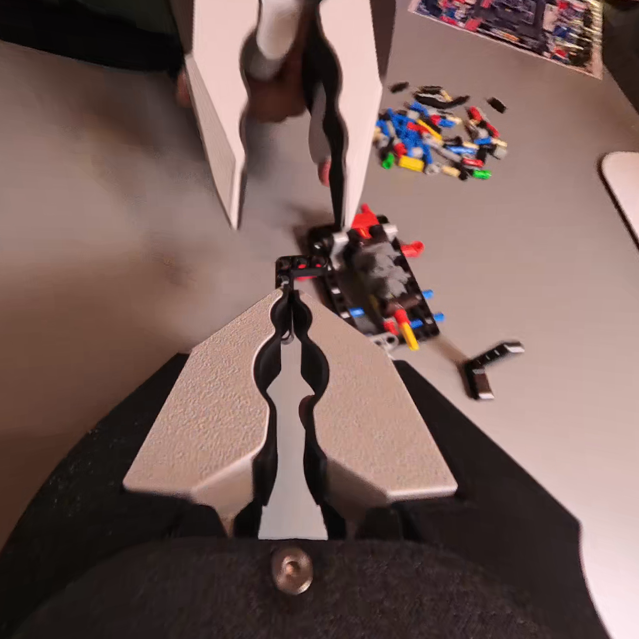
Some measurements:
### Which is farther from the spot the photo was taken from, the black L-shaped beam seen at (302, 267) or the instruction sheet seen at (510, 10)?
The instruction sheet.

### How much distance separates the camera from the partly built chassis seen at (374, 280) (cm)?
19.7 cm.

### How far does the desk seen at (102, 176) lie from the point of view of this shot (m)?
0.224 m.

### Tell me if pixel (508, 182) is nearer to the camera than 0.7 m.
Yes.

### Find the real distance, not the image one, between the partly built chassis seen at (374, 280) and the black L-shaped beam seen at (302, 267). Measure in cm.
4.2 cm.

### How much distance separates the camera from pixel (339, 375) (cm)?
9.0 cm.

